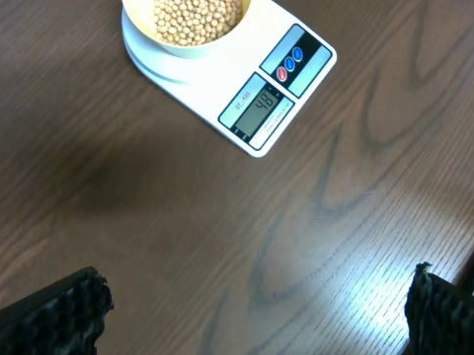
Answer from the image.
You're trying to reach the scale at (x=245, y=85). Move left or right?
left
What is the forward (approach-axis) distance from the jaw tips to the scale at (x=245, y=85) in mm? Leave out the unit.
280
For the tool to point directly at the scale at (x=245, y=85), does it move up or down in the camera picture?
up
